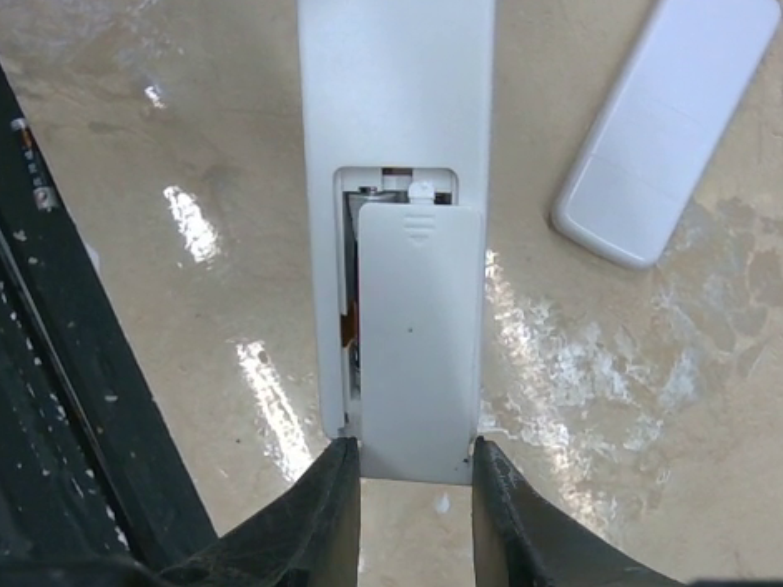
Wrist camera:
What side-to-side motion aligns the claw with the white remote located at (664, 118)? Tell me briefly.
My estimate is 0.108 m right.
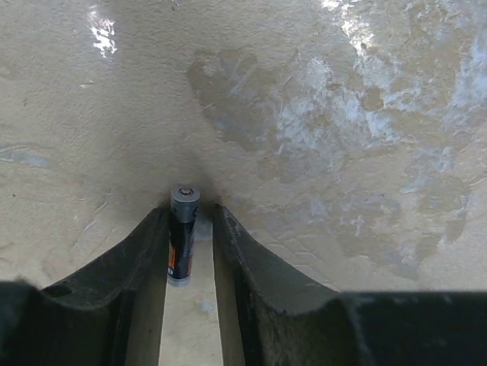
What side-to-side motion aligns the claw with the battery located at (184, 199)? Tell me briefly.
My estimate is 0.001 m left.
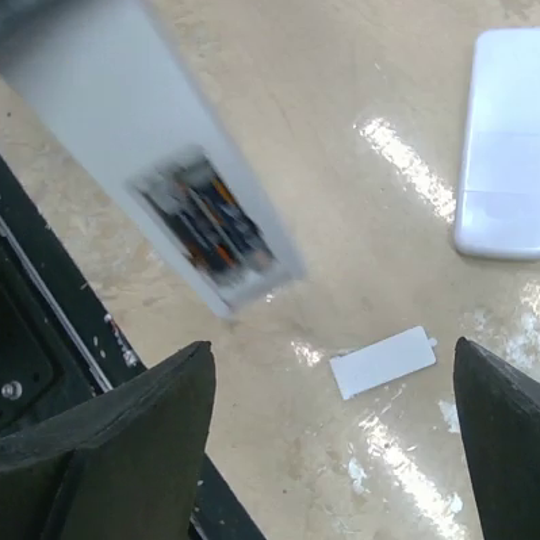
What side-to-side motion aligns the claw with the white remote located at (517, 104)? Tell me briefly.
My estimate is 0.103 m right.
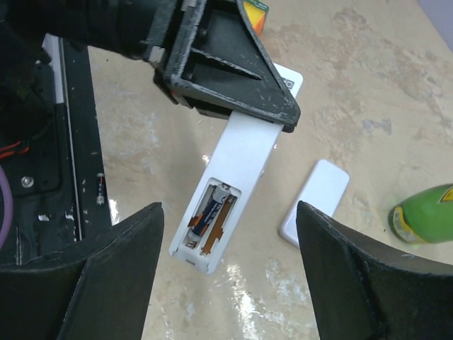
What side-to-side motion aligns the claw with the orange Sponge Daddy pack located at (257, 10)? Tell me briefly.
My estimate is 0.043 m right.
